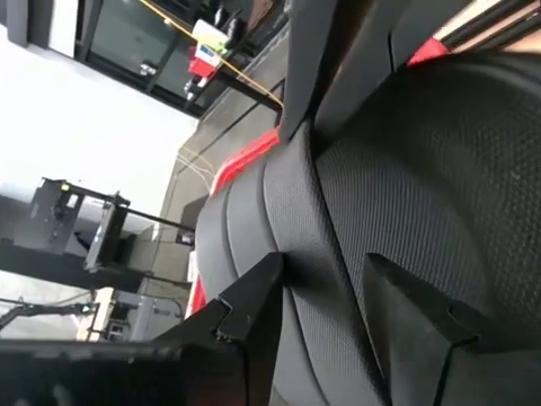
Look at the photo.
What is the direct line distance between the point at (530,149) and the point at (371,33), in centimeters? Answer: 4.4 centimeters
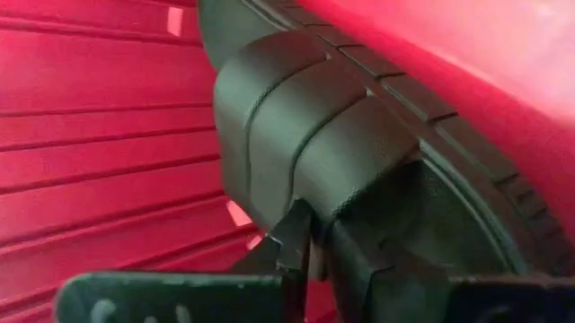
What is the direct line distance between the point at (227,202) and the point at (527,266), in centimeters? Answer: 14.6 centimeters
